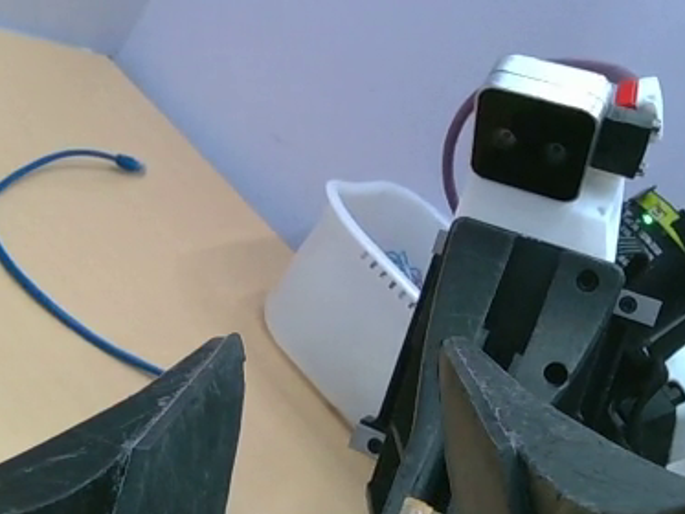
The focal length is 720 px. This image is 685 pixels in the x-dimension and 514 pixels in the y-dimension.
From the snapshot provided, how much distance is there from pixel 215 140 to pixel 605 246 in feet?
2.456

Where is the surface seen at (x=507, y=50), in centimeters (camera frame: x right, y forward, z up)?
(18.1, 78.2, 22.6)

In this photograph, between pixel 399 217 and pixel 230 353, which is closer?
pixel 230 353

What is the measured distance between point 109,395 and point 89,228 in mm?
184

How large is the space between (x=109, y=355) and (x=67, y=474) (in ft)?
1.484

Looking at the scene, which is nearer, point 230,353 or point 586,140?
point 230,353

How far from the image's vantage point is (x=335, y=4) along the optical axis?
2.802 feet

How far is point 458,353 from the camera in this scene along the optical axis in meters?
0.129

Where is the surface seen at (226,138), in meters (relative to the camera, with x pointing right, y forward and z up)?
(-0.147, 0.929, 0.151)

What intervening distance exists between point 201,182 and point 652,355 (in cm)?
62.1

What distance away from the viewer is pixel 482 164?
0.258 meters

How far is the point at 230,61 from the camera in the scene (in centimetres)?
91.5

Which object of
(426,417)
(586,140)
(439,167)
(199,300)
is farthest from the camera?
(439,167)

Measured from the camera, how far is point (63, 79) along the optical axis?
80.0cm

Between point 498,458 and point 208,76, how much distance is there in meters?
0.906

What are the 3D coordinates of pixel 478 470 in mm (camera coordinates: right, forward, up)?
(18, 93, -28)

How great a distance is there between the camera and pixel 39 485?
0.074 meters

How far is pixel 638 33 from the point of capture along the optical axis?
0.730 m

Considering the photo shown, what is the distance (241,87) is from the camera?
0.913m

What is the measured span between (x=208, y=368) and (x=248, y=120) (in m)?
0.821

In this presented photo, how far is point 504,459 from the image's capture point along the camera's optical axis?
0.081 meters

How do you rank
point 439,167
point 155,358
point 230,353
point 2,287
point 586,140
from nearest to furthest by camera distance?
point 230,353 < point 586,140 < point 2,287 < point 155,358 < point 439,167

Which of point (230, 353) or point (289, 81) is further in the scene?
point (289, 81)
